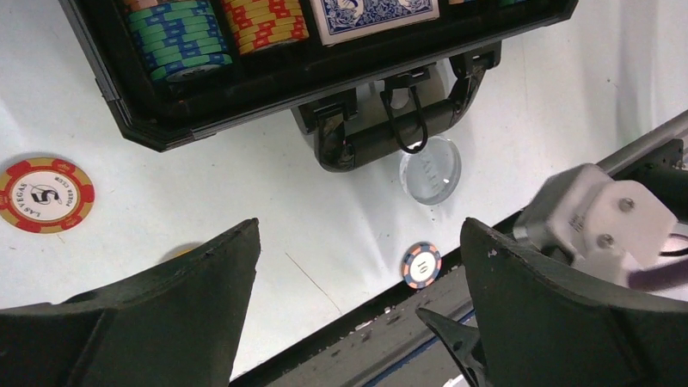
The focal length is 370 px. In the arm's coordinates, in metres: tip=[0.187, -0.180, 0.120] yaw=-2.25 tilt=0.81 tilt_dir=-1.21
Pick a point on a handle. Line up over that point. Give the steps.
Handle: at (345, 152)
Spot straight below the gripper: (279, 180)
Offset right in the picture ≈ 0.038 m
Offset up in the picture ≈ 0.019 m
Picture right, in the arm's axes = (cos(yaw), sin(yaw)) = (cos(-2.25), sin(-2.25)) = (-0.628, -0.778)
Picture up, in the arm's axes = (-sin(yaw), cos(yaw)) = (0.778, -0.628)
Move = offset right · picture right + offset up · picture up = 0.038 · (-0.628, -0.778) + 0.019 · (0.778, -0.628) = (-0.009, -0.041) m
Goal = tip + move = (0.187, -0.180) + (-0.009, -0.041) = (0.178, -0.221) m
Length of the move = √((-0.009)² + (-0.041)²) = 0.042 m
Already lined up (within 0.02 m)? 0.042 ≥ 0.02, so no
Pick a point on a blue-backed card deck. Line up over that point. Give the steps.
Blue-backed card deck: at (365, 4)
Spot straight below the gripper: (279, 180)
Offset right in the picture ≈ 0.051 m
Offset up in the picture ≈ 0.109 m
Picture right, in the arm's axes = (cos(yaw), sin(yaw)) = (cos(-2.25), sin(-2.25)) = (-0.628, -0.778)
Picture up, in the arm's axes = (-sin(yaw), cos(yaw)) = (0.778, -0.628)
Move = offset right · picture right + offset up · picture up = 0.051 · (-0.628, -0.778) + 0.109 · (0.778, -0.628) = (0.053, -0.108) m
Goal = tip + move = (0.187, -0.180) + (0.053, -0.108) = (0.240, -0.288) m
Length of the move = √(0.053² + (-0.108)²) = 0.120 m
Already lined up (within 0.02 m)? 0.120 ≥ 0.02, so no
